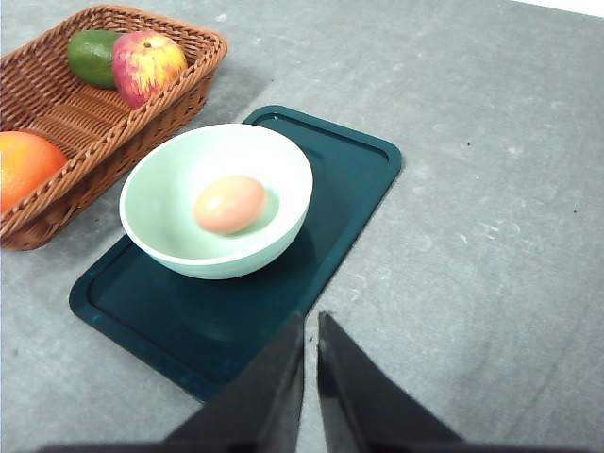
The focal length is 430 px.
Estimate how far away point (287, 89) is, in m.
0.47
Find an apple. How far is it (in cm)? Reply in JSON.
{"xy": [148, 64], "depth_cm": 39.7}
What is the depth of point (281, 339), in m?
0.11
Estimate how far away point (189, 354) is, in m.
0.29
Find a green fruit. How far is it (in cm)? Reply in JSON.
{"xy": [92, 54], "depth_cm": 42.8}
